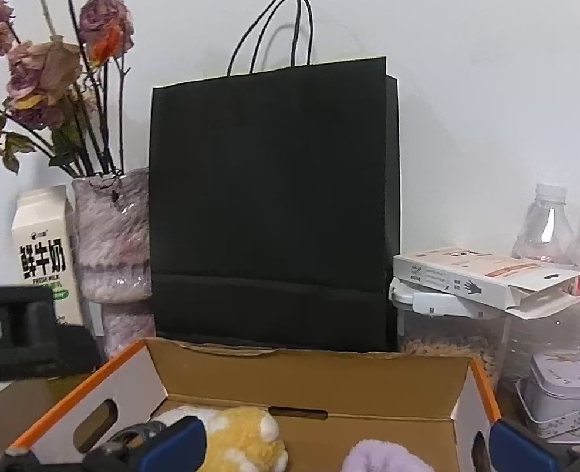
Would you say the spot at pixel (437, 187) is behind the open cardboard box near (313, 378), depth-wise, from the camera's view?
yes
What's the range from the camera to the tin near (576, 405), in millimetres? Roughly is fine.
297 millimeters
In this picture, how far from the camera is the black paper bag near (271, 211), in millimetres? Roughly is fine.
403 millimeters
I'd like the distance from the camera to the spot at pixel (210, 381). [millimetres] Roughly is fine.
417 millimeters
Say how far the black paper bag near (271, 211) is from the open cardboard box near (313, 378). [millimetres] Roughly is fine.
158 millimeters
